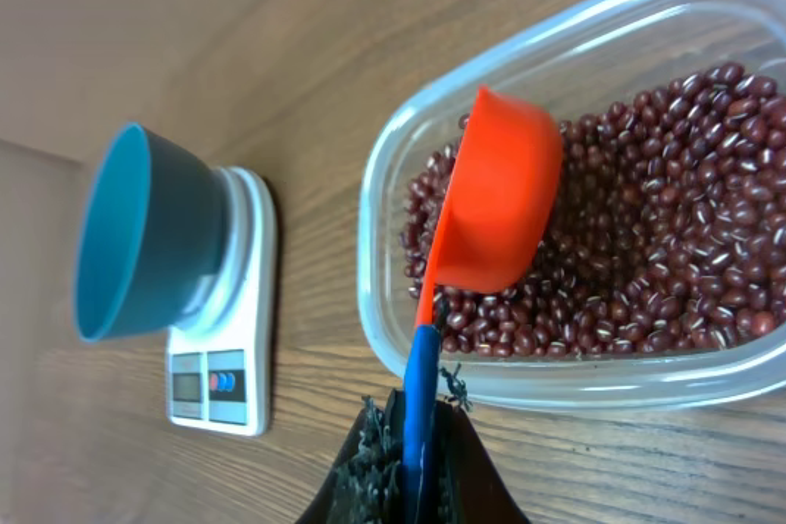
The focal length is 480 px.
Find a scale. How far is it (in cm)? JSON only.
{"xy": [218, 339], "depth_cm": 37.9}
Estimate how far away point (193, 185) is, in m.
0.340
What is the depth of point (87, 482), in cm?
59.7
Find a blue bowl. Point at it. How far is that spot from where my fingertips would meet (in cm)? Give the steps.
Where the fingertips would meet: at (427, 432), depth ≈ 9.5 cm
Blue bowl: at (156, 215), depth ≈ 30.8 cm
Ahead = object depth − fingertip depth = 30.8 − 9.5 = 21.3 cm
Right of the fingertips ≈ -17.6 cm
Down from the fingertips ≈ -6.2 cm
Straight-line distance = √(ahead² + right² + down²) = √(21.3² + (-17.6)² + (-6.2)²) = 28.3 cm
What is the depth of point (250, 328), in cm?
35.1
